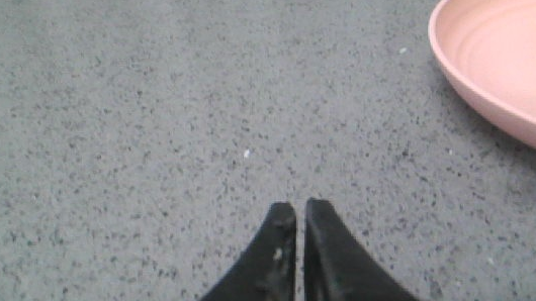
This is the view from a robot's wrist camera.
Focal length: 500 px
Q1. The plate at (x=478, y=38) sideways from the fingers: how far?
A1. Right: 101mm.

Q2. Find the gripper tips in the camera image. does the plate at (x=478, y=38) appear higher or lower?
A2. Higher.

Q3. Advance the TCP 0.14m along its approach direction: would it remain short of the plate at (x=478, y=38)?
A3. Yes.

